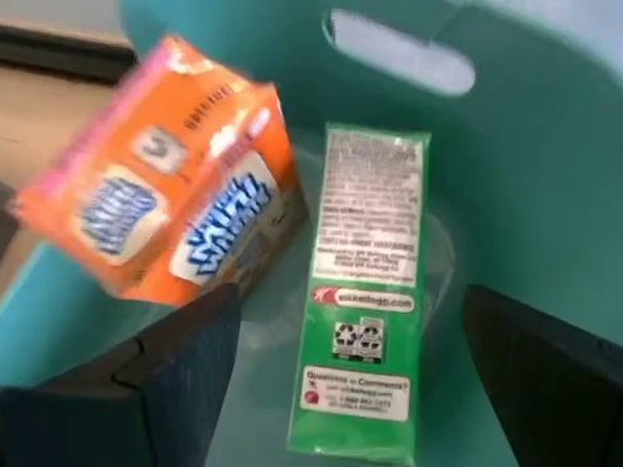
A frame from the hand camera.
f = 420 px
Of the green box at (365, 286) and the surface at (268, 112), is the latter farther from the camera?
No.
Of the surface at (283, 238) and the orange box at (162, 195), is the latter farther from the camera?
No.
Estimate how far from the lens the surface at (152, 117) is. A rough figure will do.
Approx. 12 centimeters.
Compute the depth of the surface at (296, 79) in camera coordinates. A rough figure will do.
Approx. 19 centimeters.
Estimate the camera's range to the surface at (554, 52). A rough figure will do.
Approx. 12 centimeters.
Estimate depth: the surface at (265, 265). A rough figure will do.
Approx. 21 centimeters.
